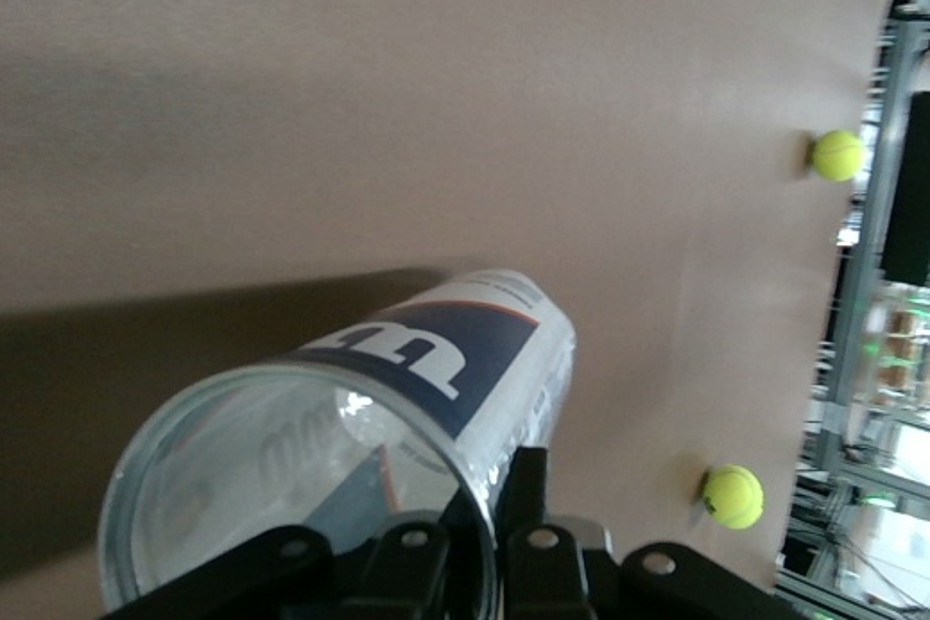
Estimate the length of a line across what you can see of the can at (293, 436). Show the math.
Actual span: about 6.9 cm
Edges: (155, 412), (503, 473)
Span in the image = sqrt((503 - 155)^2 + (473 - 412)^2) = 353 px
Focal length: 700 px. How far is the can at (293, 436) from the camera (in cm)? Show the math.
Depth = focal length * actual span / span in the image = 700 * 6.9 / 353 = 13.7 cm
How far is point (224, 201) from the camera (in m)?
0.225
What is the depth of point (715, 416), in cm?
77.4
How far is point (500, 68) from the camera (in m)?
0.334
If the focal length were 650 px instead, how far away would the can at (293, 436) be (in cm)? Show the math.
Depth = focal length * actual span / span in the image = 650 * 6.9 / 353 = 12.7 cm
